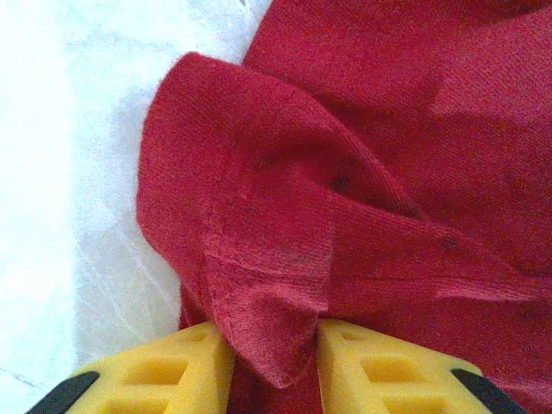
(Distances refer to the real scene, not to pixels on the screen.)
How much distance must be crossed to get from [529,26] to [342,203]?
0.189 ft

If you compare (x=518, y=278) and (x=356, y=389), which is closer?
(x=356, y=389)

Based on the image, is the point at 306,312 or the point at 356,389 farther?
the point at 306,312

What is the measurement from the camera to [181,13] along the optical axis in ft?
0.243

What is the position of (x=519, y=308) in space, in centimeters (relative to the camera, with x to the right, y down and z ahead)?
(6.4, 2.6, 8.6)

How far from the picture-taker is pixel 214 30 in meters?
0.076

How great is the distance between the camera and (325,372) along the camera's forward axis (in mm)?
78

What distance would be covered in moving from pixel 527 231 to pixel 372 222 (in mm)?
43

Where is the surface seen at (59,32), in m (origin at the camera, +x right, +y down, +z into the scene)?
(-0.044, -0.036, 0.069)

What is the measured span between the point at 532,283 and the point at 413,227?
0.117 ft

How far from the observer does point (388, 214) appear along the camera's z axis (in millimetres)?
74

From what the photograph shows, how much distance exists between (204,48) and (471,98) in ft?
0.202

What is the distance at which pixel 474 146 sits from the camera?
0.078m

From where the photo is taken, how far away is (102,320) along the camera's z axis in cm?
8.3

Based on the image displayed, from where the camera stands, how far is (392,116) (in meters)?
0.076

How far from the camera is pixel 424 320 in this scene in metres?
0.086

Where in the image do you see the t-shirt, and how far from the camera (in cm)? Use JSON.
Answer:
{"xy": [285, 260], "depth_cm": 7.0}
